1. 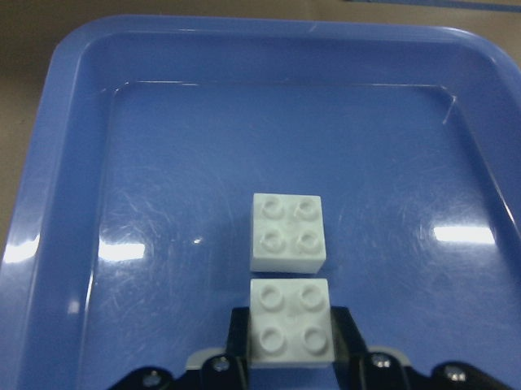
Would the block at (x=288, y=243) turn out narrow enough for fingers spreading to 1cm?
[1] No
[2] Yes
[1]
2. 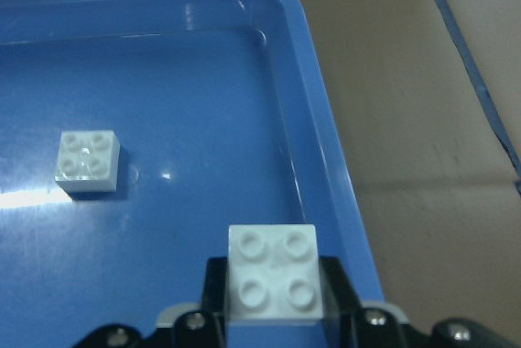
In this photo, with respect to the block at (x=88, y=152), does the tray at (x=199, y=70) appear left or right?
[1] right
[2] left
[1]
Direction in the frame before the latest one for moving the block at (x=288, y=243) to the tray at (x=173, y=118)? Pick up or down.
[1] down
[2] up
[2]
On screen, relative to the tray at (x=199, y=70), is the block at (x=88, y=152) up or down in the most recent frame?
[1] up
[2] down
[2]
